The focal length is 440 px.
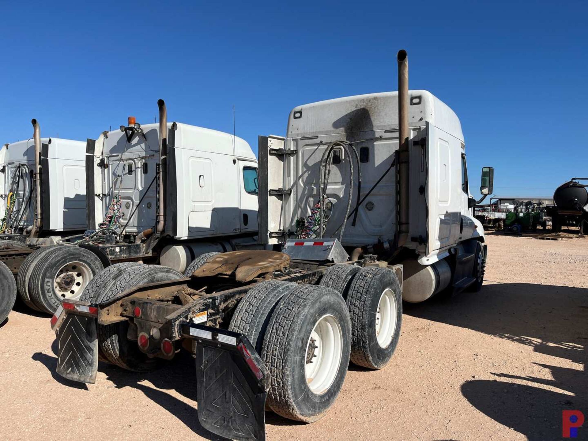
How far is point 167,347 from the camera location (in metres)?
3.21

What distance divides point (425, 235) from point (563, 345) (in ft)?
6.75

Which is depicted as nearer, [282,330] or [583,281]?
[282,330]

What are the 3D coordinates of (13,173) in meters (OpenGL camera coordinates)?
(-6.34, 1.06, -9.91)

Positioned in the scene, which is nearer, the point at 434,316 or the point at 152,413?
the point at 152,413

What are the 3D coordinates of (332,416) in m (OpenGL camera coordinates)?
(0.30, -1.54, -3.46)

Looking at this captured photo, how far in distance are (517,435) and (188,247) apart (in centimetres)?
644

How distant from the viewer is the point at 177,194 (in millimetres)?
7793

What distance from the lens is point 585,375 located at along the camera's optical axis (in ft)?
14.3

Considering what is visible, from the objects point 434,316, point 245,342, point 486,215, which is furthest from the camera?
point 486,215

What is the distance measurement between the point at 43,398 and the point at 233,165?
21.0 feet

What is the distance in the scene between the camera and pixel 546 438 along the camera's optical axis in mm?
3123

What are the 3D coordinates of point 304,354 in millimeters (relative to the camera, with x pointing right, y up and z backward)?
(78, -964, -3156)

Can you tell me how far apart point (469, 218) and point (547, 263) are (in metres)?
6.59

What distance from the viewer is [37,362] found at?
15.1 ft

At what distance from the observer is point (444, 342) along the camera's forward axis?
5.36 meters

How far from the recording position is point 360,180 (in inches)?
251

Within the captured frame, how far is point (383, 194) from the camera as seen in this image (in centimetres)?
632

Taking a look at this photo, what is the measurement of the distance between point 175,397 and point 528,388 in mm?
3169

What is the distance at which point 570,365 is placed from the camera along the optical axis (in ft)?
15.2

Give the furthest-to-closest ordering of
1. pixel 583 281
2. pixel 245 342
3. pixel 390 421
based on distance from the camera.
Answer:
pixel 583 281, pixel 390 421, pixel 245 342

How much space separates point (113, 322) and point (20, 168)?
314 inches
